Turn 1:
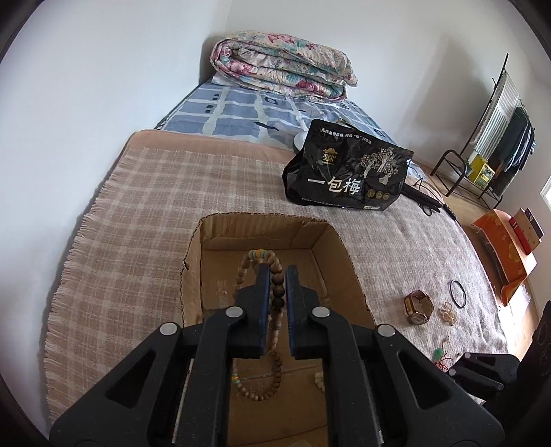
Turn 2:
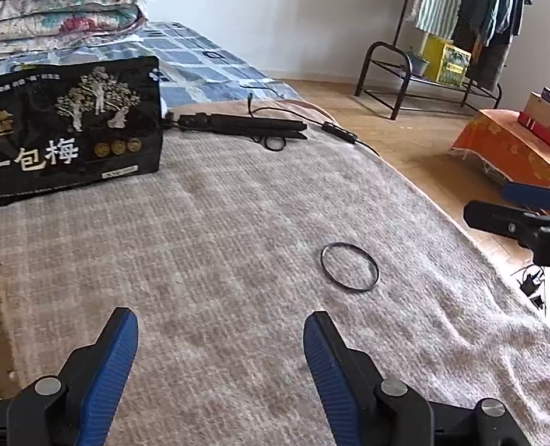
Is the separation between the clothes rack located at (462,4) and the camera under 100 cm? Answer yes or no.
no
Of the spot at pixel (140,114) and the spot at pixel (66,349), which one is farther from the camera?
spot at pixel (140,114)
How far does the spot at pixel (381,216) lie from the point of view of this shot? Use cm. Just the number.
47.3
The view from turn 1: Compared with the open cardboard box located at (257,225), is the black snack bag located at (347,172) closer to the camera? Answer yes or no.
no
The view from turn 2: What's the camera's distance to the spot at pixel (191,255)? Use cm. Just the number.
34.5
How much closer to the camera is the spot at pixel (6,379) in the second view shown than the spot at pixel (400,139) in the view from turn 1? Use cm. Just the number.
148.2
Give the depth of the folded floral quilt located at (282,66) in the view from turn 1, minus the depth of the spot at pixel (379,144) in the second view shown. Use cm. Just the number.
-71.6
